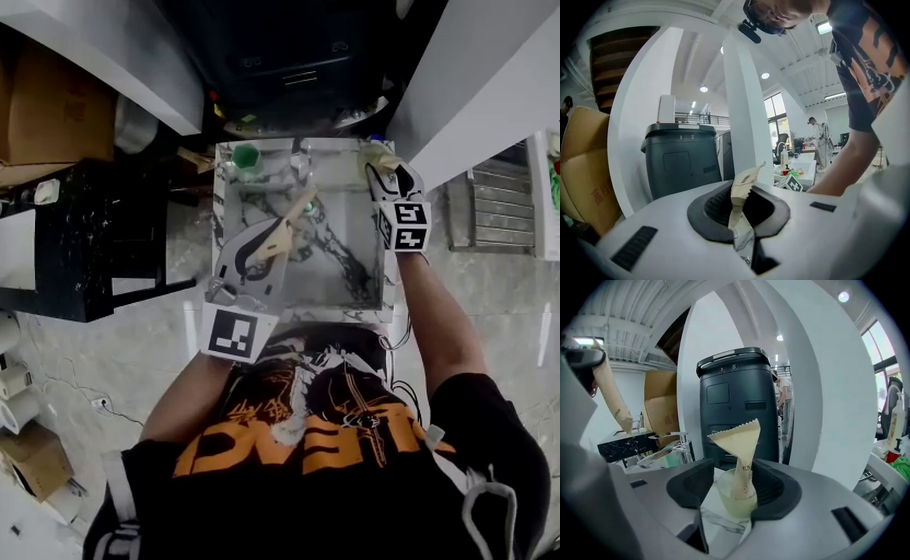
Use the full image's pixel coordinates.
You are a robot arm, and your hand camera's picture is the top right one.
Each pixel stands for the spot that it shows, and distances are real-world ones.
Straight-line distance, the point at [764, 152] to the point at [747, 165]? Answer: 0.15m
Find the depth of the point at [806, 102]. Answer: 3.27m
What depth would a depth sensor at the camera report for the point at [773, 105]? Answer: 5.59m
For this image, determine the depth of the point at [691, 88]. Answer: 4.66m
